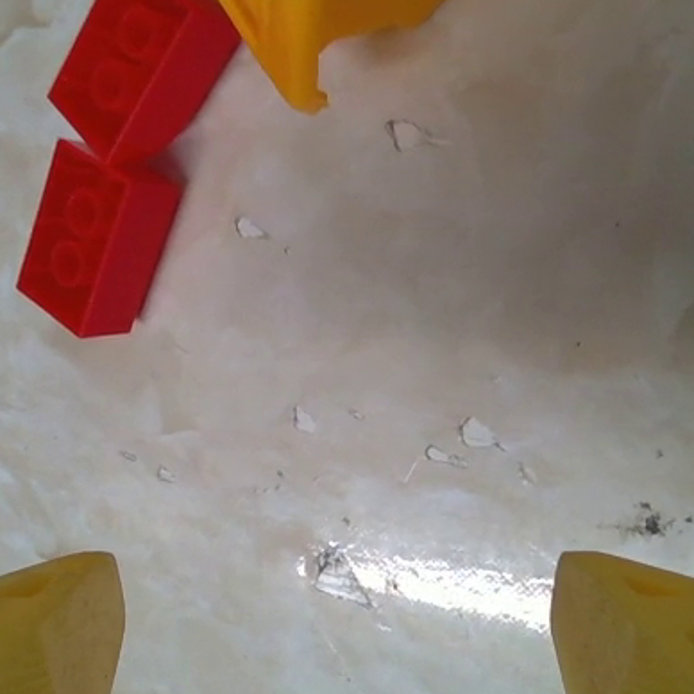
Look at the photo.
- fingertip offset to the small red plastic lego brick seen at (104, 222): 0.062 m to the left / 0.013 m up / 0.116 m forward
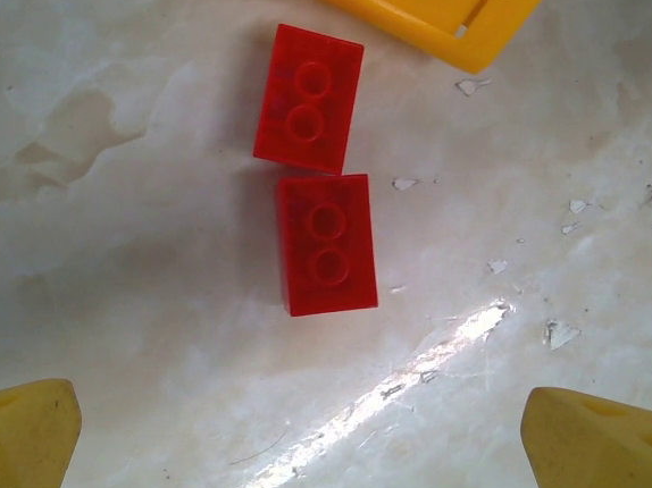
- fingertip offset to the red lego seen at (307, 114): 0.002 m to the right / 0.044 m up / 0.092 m forward
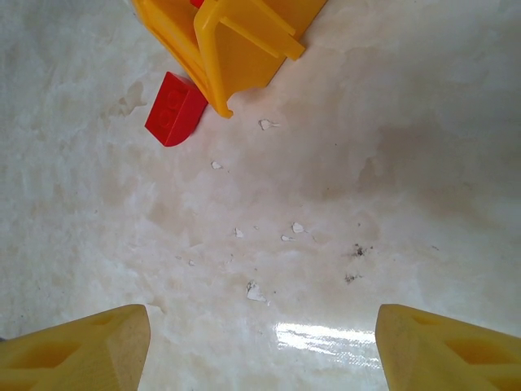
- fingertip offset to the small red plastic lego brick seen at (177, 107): 0.061 m to the left / 0.030 m up / 0.175 m forward
